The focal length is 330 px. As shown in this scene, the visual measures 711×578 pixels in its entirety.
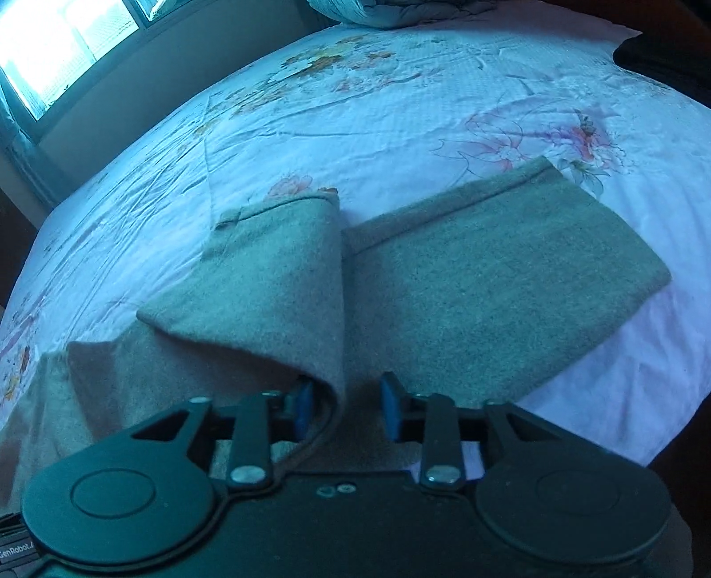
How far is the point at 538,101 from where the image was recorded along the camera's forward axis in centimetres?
27.2

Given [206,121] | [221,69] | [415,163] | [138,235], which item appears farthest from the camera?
[221,69]

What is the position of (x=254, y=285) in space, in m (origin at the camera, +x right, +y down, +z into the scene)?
(-0.047, -0.008, 0.166)

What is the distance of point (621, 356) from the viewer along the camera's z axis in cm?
12.7

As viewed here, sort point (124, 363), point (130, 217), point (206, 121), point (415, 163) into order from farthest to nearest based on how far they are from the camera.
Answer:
1. point (206, 121)
2. point (130, 217)
3. point (415, 163)
4. point (124, 363)

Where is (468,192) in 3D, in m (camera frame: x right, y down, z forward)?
(0.086, -0.077, 0.217)

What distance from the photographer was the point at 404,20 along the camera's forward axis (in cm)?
60.2

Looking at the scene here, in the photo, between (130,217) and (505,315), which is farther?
(130,217)

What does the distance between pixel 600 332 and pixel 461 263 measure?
9.2 cm

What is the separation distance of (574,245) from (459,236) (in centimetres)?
7.5

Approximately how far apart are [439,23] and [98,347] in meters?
0.912

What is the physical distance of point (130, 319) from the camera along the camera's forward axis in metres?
0.286

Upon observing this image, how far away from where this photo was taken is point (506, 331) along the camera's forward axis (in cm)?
15.4

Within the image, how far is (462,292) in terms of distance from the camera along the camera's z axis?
6.94 inches

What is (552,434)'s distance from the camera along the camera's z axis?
64 millimetres

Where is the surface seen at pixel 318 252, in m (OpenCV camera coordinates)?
(-0.015, -0.026, 0.176)

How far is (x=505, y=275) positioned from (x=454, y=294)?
0.104 feet

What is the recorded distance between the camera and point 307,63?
2.016 feet

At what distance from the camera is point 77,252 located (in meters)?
0.498

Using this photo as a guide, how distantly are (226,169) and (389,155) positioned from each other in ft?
0.754

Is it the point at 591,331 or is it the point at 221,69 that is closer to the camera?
the point at 591,331

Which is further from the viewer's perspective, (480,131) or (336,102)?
(336,102)

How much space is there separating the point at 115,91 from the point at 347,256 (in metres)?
1.773
